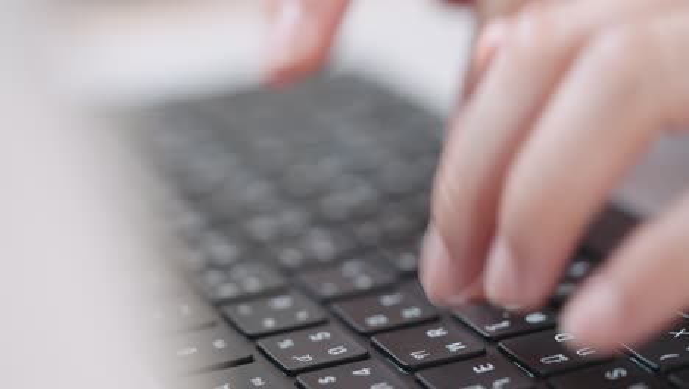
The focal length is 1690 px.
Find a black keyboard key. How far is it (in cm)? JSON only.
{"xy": [429, 345], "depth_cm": 27.6}
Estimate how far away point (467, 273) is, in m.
0.259
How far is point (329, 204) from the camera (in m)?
0.355
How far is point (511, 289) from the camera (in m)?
0.244
